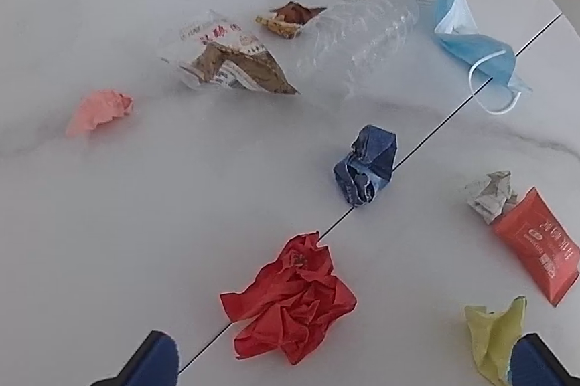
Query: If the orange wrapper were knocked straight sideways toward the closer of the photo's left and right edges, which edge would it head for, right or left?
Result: Right
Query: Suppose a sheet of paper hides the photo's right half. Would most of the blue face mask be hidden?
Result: Yes
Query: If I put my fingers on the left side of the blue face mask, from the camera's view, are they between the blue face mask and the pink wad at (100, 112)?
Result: Yes
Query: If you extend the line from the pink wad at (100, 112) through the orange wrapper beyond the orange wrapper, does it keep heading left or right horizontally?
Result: Right
